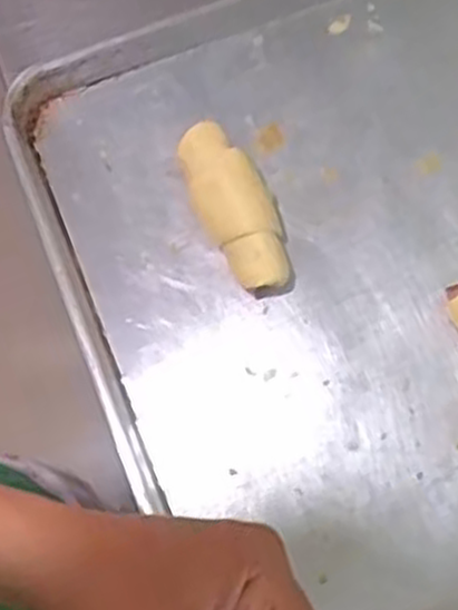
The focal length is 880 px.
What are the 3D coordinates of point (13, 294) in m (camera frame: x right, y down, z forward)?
(-0.490, -0.024, 1.994)

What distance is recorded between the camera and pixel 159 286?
20.67 inches

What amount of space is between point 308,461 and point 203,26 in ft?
0.92

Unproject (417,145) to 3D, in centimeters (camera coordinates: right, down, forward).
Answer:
(11.7, -10.0, 54.5)

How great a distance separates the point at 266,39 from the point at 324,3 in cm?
4.6

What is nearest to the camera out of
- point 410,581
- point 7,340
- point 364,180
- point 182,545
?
point 182,545

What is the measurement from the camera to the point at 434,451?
50.1 centimetres

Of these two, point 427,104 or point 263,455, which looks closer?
point 263,455

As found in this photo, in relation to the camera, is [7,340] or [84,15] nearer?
[84,15]

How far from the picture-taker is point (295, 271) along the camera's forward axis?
524 millimetres

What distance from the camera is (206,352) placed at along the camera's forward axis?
0.52m

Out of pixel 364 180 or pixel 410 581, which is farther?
pixel 364 180

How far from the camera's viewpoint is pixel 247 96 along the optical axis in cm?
55.4

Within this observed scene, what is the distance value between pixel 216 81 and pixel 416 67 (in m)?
0.13

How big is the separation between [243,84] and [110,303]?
0.17 m

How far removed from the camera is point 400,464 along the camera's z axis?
0.50 metres

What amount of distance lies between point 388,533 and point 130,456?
0.15 m

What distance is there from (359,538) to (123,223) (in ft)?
0.75

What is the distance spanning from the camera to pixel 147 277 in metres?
0.53

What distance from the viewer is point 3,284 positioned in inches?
78.06

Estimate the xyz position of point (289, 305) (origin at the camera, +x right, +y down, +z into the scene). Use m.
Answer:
(0.036, 0.000, 0.522)

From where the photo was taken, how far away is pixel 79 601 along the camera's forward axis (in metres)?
0.31

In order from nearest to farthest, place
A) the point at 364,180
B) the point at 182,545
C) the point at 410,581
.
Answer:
1. the point at 182,545
2. the point at 410,581
3. the point at 364,180
